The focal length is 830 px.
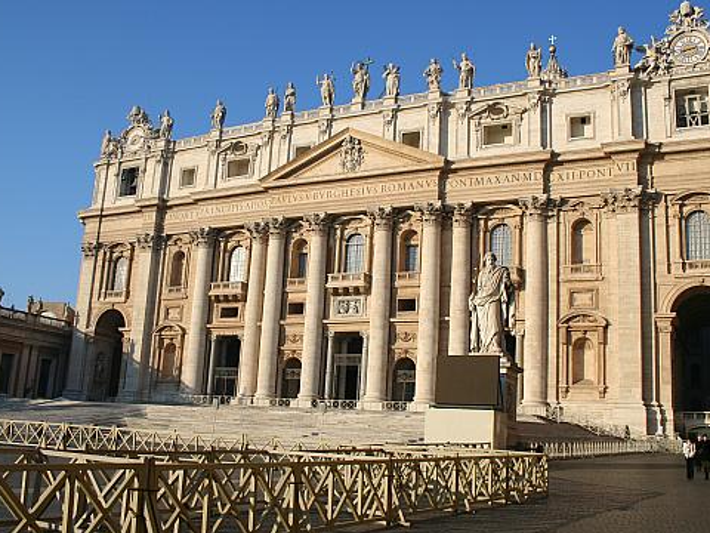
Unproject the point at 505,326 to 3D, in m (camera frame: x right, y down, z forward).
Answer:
(4.34, 1.73, 24.18)

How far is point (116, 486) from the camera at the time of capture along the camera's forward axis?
8.59m

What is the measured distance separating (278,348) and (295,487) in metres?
38.7

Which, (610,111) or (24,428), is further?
(610,111)

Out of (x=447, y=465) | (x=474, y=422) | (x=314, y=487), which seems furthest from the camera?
(x=474, y=422)

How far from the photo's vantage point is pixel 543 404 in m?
40.7

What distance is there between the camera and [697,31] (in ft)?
139

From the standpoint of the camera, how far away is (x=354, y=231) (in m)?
48.4

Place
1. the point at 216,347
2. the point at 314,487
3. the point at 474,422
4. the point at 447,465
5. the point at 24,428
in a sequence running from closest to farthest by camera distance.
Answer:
the point at 314,487, the point at 447,465, the point at 474,422, the point at 24,428, the point at 216,347

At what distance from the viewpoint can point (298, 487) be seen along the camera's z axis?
1009 cm

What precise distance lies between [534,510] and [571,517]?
3.59ft

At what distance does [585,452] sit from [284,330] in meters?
22.9

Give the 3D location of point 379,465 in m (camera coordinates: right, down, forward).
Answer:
(0.35, 2.86, 11.97)

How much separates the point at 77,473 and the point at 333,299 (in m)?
39.7

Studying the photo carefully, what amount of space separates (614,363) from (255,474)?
33.4 m

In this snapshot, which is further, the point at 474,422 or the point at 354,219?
the point at 354,219

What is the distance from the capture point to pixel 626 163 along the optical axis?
41573 millimetres

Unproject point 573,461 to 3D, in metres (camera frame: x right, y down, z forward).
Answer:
(7.10, 6.34, 27.26)

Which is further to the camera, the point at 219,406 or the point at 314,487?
the point at 219,406

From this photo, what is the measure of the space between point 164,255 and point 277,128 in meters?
11.4

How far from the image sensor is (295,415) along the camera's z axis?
130ft

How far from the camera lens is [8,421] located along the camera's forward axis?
26.5m

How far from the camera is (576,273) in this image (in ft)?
139
